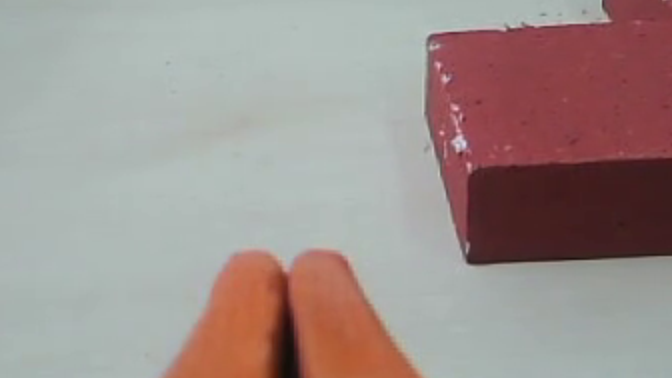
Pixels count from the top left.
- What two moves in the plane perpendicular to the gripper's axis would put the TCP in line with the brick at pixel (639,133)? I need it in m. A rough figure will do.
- Right by 0.15 meters, down by 0.09 meters.
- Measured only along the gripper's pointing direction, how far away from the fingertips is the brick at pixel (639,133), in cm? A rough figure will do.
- 27 centimeters.
